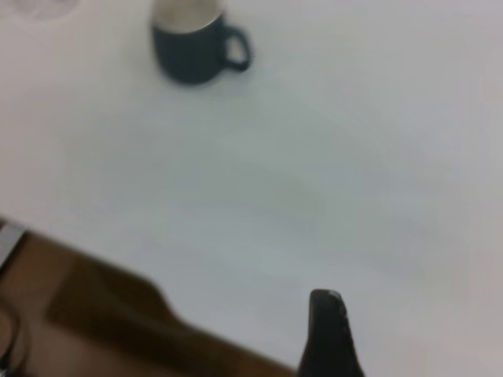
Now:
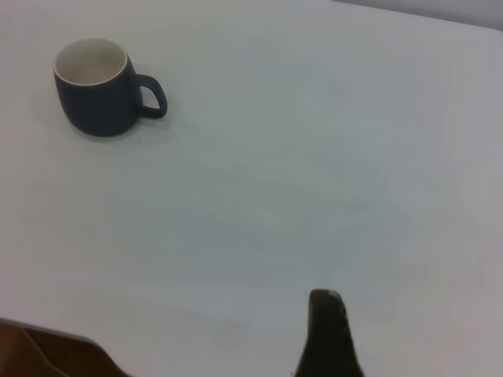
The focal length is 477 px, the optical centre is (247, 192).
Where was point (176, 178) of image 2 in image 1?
[251, 135]
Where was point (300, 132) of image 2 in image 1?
[384, 102]
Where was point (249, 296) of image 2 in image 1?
[308, 261]
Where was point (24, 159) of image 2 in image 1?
[111, 97]
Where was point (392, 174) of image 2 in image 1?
[475, 160]
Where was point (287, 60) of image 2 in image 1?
[381, 22]
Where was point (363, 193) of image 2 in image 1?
[440, 175]
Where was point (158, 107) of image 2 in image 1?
[241, 60]
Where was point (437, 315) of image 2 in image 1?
[495, 310]
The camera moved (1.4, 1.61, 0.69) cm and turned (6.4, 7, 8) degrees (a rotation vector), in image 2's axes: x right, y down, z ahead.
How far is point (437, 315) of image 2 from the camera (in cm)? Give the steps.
Same point in image 1: (495, 310)
Lens distortion: small
With the camera's turn undone = (495, 310) rotated by (-6.4, -7, -8) degrees = (448, 329)
Disparity in y = 329 − 315 = 14 px
Pixels from centre = 329 − 192 = 137 px
Depth = (focal length × move down − pixels from centre × move ahead) / disparity = (477 × 1.61 − 137 × 0.69) / 14 = (767.97 − 94.53) / 14 = 673.44 / 14 = 48.1 cm
